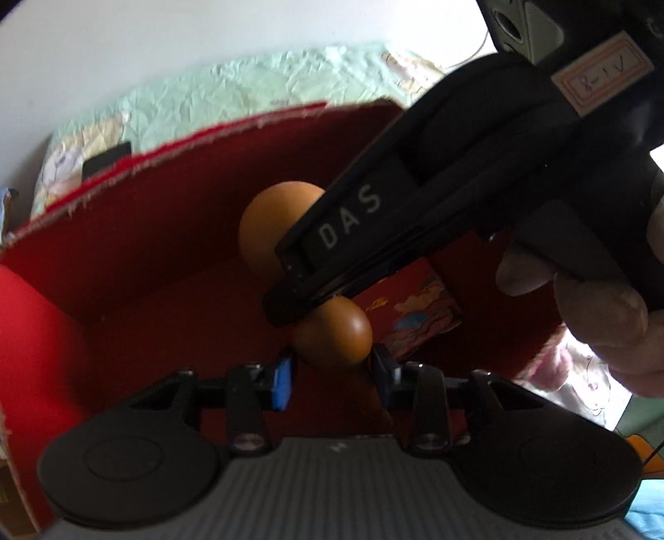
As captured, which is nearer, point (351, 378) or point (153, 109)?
point (351, 378)

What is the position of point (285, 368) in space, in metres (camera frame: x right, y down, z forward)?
(-0.022, 0.036, 0.116)

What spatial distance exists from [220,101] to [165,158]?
0.308 meters

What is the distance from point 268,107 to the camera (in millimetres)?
377

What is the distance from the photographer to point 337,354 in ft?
0.405

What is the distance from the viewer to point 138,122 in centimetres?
33.1

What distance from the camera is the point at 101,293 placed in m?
0.189

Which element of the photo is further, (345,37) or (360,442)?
(345,37)

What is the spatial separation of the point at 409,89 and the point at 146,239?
19.28 inches

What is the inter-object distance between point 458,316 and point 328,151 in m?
0.156

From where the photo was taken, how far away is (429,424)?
0.067 metres

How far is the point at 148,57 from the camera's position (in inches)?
13.32

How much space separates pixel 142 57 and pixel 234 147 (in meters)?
0.421

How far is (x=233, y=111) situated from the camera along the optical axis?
364 mm

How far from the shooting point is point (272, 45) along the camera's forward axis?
0.450 meters

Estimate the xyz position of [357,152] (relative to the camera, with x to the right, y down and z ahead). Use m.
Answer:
(0.012, -0.099, 0.234)

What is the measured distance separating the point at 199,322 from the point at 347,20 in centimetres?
61.6

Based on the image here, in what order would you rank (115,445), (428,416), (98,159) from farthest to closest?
(98,159), (428,416), (115,445)

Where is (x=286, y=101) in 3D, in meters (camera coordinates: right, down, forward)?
(-0.081, -0.252, 0.390)

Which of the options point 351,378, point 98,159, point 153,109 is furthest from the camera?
point 153,109

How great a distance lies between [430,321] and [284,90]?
398 millimetres

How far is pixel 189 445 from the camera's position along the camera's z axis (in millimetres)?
54

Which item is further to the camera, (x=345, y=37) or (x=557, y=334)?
(x=345, y=37)
